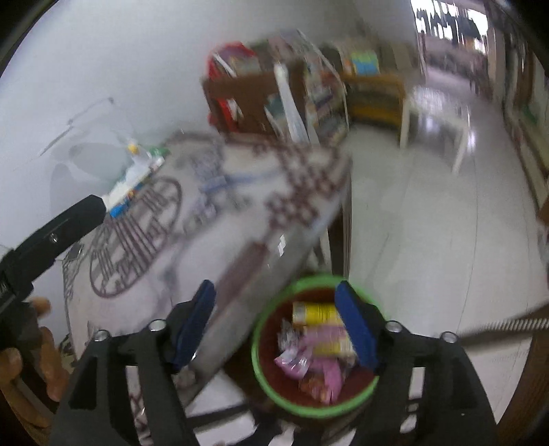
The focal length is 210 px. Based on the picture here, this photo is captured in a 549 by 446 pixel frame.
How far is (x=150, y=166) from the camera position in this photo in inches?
26.53

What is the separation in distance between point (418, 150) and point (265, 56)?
1.400 m

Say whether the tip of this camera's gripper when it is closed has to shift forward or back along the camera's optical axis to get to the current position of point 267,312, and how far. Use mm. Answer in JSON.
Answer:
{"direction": "forward", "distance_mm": 213}

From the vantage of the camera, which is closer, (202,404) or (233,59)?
(202,404)

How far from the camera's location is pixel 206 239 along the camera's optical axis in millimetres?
405

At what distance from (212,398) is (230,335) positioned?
93.6 cm

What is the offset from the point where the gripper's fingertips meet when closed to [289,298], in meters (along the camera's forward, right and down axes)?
(0.238, 0.026, 0.084)

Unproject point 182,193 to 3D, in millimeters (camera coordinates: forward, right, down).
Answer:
(532, -253, -103)

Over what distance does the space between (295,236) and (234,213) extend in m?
0.141

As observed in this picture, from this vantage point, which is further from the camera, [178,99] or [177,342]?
[178,99]

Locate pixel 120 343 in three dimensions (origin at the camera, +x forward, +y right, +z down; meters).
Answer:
(0.062, -0.065, 0.048)

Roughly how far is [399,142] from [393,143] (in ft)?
0.350

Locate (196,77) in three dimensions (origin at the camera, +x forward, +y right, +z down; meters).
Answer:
(0.853, -0.422, -0.826)

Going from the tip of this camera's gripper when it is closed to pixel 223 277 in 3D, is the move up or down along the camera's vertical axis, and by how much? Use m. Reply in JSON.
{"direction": "down", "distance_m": 0.041}

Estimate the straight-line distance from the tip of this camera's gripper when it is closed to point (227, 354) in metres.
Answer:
0.238

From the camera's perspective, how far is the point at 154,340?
2.62 inches

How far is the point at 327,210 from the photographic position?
0.378 metres

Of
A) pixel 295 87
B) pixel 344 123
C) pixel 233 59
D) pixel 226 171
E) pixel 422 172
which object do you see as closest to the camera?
pixel 295 87

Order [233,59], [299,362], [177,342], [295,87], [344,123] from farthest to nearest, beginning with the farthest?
[344,123]
[233,59]
[295,87]
[299,362]
[177,342]

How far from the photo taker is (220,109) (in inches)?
26.51

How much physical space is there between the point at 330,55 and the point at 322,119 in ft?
2.209

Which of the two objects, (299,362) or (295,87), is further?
(295,87)

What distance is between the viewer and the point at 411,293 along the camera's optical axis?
34.05 inches

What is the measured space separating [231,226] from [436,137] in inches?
83.23

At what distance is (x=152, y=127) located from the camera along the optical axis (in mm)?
822

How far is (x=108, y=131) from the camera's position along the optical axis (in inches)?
25.57

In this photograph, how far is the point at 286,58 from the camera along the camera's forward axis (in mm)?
1076
